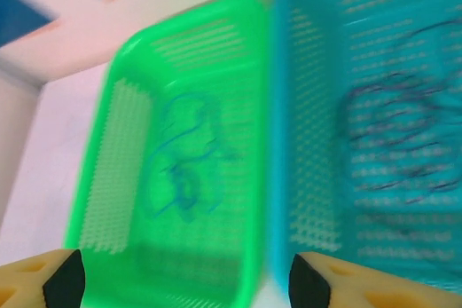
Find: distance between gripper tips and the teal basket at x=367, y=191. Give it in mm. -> About 304 mm.
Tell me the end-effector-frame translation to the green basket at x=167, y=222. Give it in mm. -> Left by 24 mm / down by 238 mm / forward by 305 mm.
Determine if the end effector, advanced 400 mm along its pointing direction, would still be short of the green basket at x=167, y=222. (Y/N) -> N.
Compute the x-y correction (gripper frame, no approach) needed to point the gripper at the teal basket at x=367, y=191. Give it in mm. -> Right by 178 mm / down by 123 mm.
